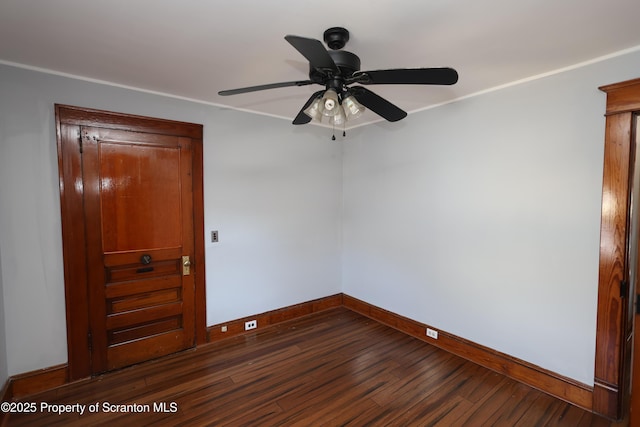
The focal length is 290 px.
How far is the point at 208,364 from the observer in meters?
2.64

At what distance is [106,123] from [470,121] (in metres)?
3.11

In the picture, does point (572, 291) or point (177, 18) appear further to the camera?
point (572, 291)

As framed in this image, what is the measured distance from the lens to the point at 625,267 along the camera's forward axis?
1.92 m

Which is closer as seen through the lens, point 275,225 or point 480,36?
point 480,36

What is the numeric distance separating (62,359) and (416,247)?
325 centimetres

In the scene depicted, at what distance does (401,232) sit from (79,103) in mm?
3141

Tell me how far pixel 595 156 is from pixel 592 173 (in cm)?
12

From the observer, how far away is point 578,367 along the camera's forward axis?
2123mm

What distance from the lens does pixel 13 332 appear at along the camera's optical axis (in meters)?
2.16

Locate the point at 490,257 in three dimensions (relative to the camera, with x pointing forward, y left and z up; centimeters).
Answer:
(256, -148, -38)

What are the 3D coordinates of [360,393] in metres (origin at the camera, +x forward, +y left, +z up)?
(2.26, -0.31, -1.38)

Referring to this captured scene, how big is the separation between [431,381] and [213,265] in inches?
88.5

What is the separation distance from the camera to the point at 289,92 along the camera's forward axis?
263cm

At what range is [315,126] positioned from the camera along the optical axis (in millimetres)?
3691

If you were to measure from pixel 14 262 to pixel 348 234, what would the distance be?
3.17 meters

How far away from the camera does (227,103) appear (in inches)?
115

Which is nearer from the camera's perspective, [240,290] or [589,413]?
[589,413]

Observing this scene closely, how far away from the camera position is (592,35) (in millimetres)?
1693

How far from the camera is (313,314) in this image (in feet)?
12.3

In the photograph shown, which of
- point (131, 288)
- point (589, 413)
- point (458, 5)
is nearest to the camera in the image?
point (458, 5)

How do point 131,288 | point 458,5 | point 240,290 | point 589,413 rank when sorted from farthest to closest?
1. point 240,290
2. point 131,288
3. point 589,413
4. point 458,5

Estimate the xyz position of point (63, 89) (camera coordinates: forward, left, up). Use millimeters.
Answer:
(2258, 1968, 952)
